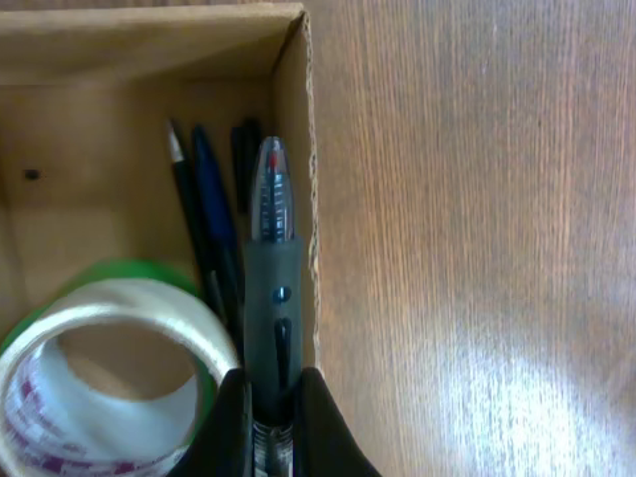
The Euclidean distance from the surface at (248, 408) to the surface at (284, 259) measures 29 mm.
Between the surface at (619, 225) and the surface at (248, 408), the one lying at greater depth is the surface at (619, 225).
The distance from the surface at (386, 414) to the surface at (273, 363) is 197 mm.
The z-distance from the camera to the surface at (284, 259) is 79 mm.
